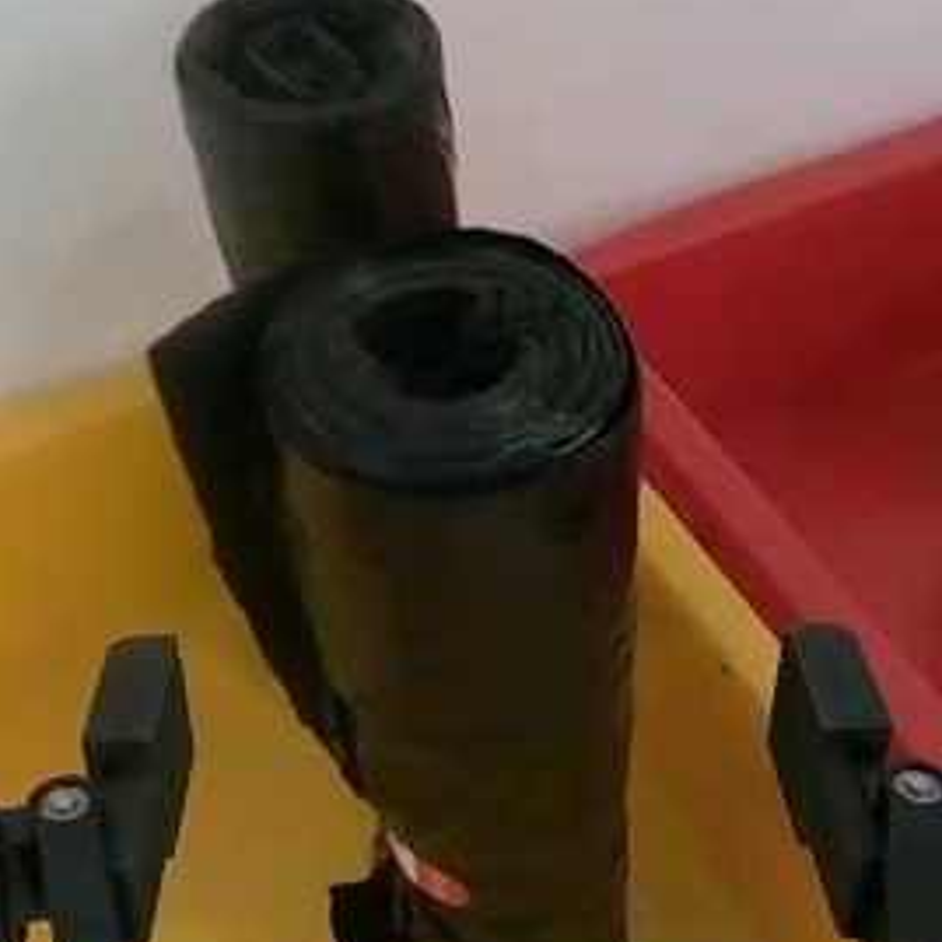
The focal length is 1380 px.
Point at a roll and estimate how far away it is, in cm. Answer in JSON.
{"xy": [453, 390], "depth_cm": 16.1}
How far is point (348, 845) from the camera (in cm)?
31.0
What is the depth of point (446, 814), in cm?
19.4
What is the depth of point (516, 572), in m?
0.157
